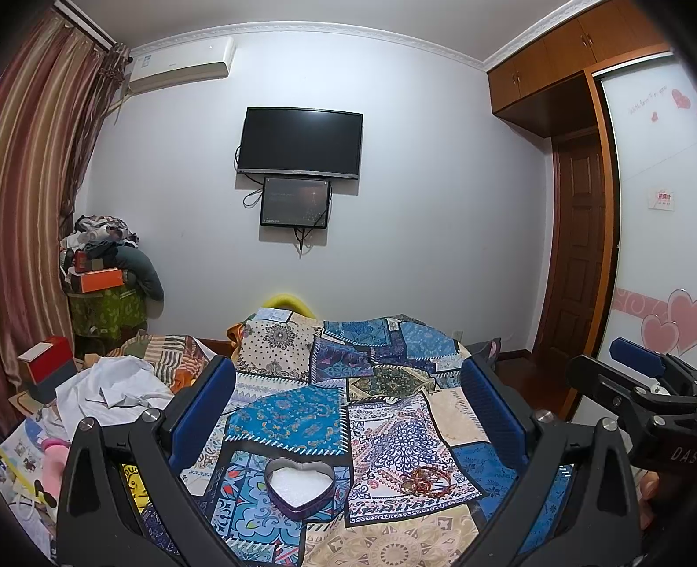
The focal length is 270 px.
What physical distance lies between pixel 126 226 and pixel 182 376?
3.642ft

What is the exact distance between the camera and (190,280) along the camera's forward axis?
155.1 centimetres

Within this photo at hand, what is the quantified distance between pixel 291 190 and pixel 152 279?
3.423ft

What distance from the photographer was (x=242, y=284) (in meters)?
1.616

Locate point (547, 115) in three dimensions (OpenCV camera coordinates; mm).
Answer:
(1502, -1263, 1316)

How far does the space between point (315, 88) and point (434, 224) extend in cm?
122.7

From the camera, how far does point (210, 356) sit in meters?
1.014

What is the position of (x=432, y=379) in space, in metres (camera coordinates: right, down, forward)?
(0.224, 0.255, 0.664)

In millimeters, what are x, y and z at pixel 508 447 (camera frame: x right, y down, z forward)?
(52, 54, 65)

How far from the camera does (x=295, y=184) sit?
1.480m

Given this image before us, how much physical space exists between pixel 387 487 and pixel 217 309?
1.616m

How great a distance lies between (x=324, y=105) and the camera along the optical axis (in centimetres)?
147.8

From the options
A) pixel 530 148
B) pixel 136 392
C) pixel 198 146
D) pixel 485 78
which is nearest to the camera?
pixel 136 392

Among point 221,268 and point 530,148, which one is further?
point 530,148

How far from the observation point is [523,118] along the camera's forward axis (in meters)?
1.528

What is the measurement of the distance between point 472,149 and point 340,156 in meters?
1.006

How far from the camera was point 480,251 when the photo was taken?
181.7cm

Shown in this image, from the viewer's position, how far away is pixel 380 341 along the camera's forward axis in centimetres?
99.5

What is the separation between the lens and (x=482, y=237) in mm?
1799

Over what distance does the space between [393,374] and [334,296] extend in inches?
41.37

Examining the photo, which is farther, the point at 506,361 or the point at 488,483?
the point at 506,361

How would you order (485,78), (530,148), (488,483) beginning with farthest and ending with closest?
(530,148), (485,78), (488,483)

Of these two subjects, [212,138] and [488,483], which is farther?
[212,138]
